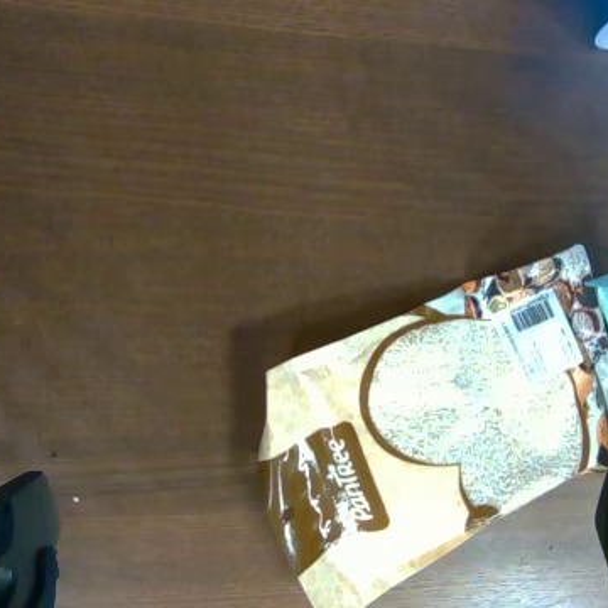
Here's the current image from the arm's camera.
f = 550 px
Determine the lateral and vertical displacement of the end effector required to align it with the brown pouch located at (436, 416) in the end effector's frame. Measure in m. right 0.063m and down 0.131m
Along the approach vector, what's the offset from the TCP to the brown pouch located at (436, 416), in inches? approximately 7.6in
